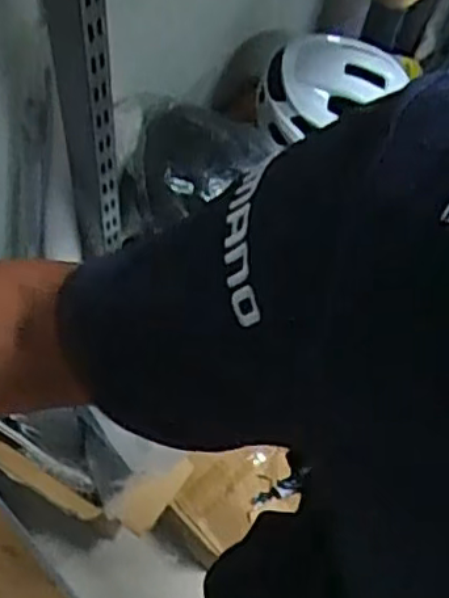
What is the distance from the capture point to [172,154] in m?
1.018

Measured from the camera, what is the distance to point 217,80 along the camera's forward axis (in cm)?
120.7

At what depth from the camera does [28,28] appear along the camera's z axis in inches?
30.86

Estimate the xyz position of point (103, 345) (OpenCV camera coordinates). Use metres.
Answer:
(-0.061, 0.024, 0.388)

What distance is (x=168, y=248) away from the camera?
36.9 centimetres

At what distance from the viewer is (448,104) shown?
0.267 meters

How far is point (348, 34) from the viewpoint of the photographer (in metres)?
1.066

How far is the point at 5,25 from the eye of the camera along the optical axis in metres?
0.786

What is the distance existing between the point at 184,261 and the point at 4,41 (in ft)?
1.781

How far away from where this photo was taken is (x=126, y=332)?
382mm

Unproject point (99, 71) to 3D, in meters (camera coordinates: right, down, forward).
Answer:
(-0.118, -0.207, 0.751)

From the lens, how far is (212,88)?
1226mm

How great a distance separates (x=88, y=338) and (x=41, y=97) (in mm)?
557

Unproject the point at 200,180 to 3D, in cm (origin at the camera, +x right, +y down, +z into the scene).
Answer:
(-3.3, -14.7, 102.9)

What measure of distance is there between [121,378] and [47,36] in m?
0.505
